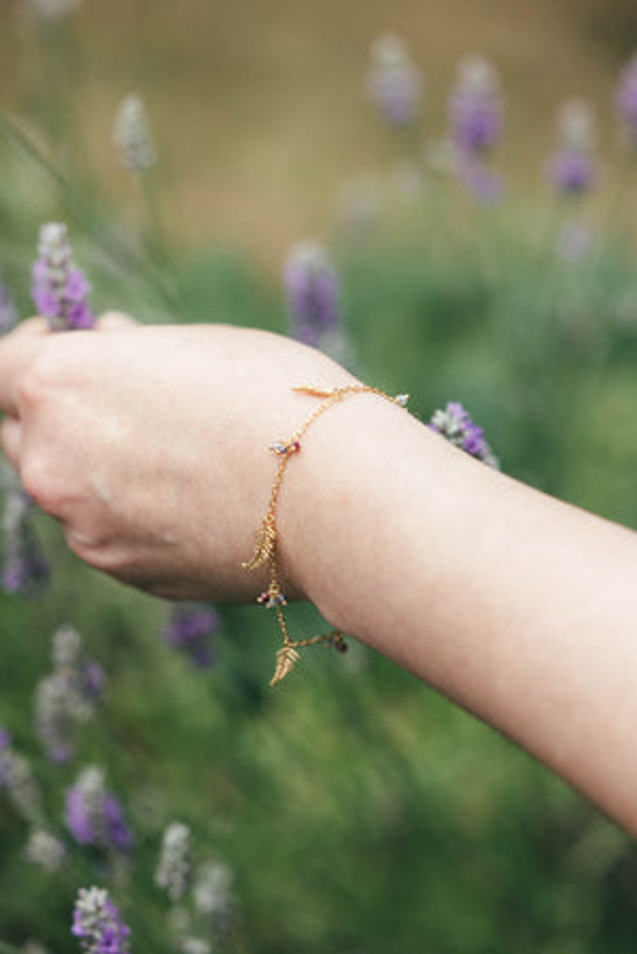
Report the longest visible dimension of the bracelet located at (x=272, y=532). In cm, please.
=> 7.6
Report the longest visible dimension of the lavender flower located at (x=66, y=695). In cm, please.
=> 3.9
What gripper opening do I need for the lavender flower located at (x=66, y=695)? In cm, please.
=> 1.9
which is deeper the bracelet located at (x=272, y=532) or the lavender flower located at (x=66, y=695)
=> lavender flower
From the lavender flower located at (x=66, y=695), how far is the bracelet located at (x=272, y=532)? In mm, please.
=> 118
